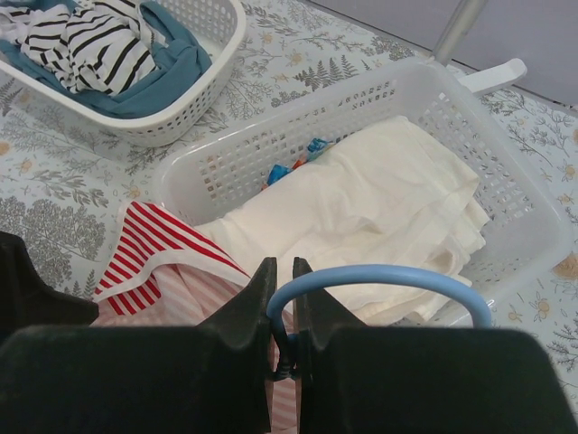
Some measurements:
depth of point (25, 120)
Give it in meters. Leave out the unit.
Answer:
0.470
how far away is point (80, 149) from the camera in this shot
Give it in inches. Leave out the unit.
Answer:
18.0
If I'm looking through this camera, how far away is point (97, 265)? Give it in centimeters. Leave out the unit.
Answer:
40.8
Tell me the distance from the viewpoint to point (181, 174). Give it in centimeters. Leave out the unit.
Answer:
35.2
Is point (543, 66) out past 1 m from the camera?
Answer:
No
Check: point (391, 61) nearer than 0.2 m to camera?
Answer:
No
